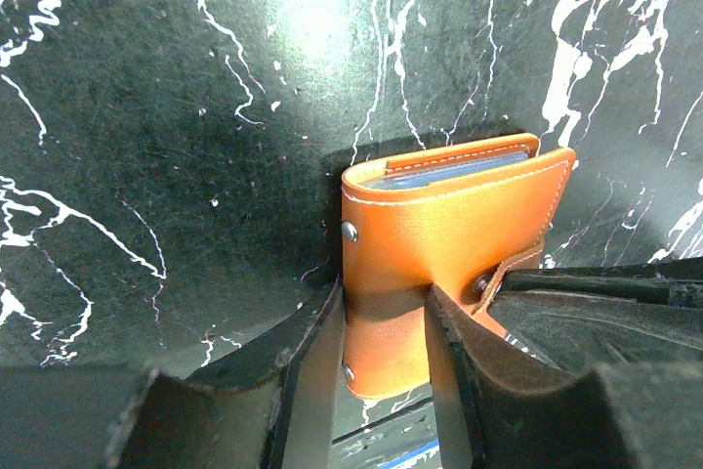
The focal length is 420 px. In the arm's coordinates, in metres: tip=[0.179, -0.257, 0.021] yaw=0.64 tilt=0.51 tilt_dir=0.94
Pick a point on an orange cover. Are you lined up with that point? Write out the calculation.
Orange cover: at (440, 230)
Where the gripper would land: (382, 288)
Gap right in the image ≈ 0.014 m
Gap up in the image ≈ 0.031 m
Image right, in the arm's axes = (cos(yaw), sin(yaw)) = (cos(0.64), sin(0.64)) = (0.802, 0.597)
Image up, in the arm's axes = (-sin(yaw), cos(yaw)) = (-0.597, 0.802)
Move = gap right · image right + gap up · image up = 0.014 · (0.802, 0.597) + 0.031 · (-0.597, 0.802) = (-0.007, 0.033) m
New position = tip + move = (0.179, -0.257) + (-0.007, 0.033) = (0.172, -0.224) m
Distance to move = √((-0.007)² + 0.033²) = 0.034 m
Lined up (within 0.02 m)? 0.034 ≥ 0.02, so no
